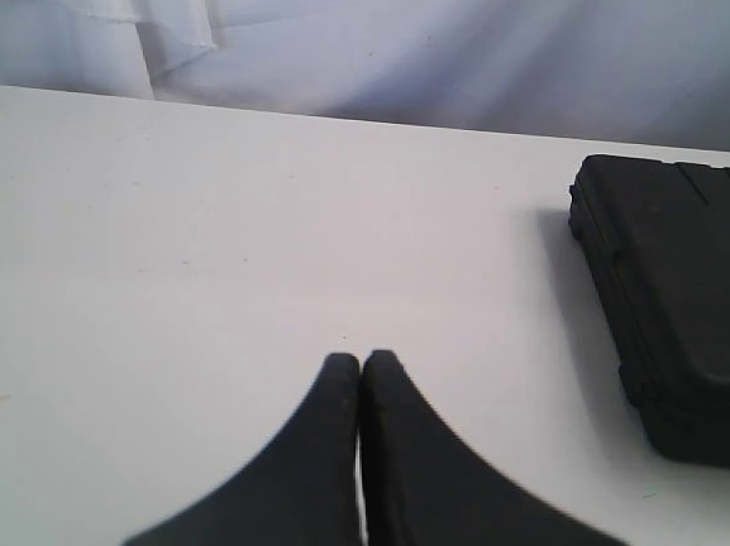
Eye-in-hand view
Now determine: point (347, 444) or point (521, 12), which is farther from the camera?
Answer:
Point (521, 12)
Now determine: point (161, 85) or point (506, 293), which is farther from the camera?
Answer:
Point (161, 85)
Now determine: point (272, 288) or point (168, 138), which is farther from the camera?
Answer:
Point (168, 138)
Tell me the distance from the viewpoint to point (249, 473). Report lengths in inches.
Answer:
2.9 inches
